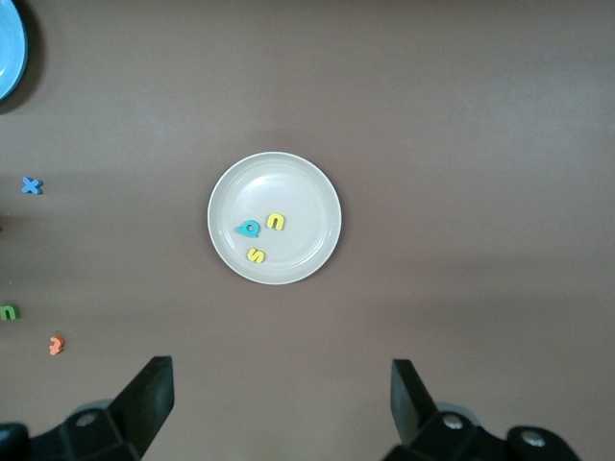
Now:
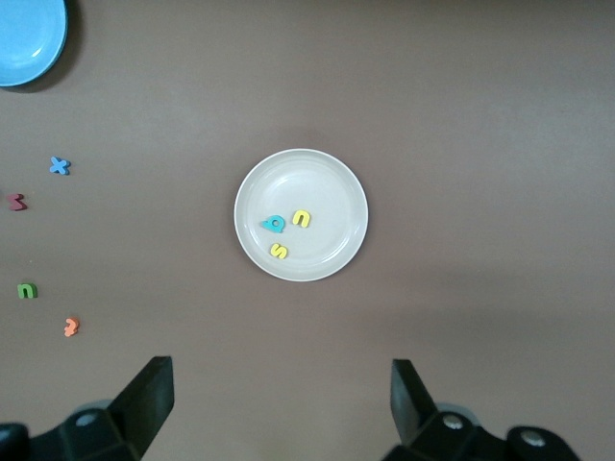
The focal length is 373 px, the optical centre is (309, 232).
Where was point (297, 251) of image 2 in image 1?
[274, 254]
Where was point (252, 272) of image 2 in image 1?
[231, 278]
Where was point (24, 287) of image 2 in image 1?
[6, 309]
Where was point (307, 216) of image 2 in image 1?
[281, 219]
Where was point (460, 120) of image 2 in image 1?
[428, 112]
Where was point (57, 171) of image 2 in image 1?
[29, 191]
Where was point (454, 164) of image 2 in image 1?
[424, 157]
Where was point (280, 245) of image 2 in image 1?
[256, 249]
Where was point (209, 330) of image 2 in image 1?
[193, 339]
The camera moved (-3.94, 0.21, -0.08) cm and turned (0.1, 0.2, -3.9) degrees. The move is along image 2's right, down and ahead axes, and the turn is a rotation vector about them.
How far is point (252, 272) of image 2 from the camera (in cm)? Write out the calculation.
Match in image 1: (231, 278)
Lens distortion: small
Without the rotation = (231, 278) rotated by (-0.1, -0.2, 3.9) degrees = (227, 273)
Parallax in x = 227 − 252 = -25 px
Pixels from centre = 227 − 309 = -82 px
Depth = (focal length × move right − pixels from centre × move ahead) / parallax = (373 × (-3.94) − (-82) × (-0.08)) / (-25) = (-1469.62 − 6.56) / (-25) = -1476.18 / (-25) = 59.0 cm
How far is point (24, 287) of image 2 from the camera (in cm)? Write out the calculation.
Match in image 1: (6, 309)
Lens distortion: small
Without the rotation = (6, 309) rotated by (-0.1, -0.2, 3.9) degrees = (-1, 289)
Parallax in x = -1 − 24 = -25 px
Pixels from centre = -1 − 309 = -310 px
Depth = (focal length × move right − pixels from centre × move ahead) / parallax = (373 × (-3.94) − (-310) × (-0.08)) / (-25) = (-1469.62 − 24.8) / (-25) = -1494.42 / (-25) = 59.8 cm
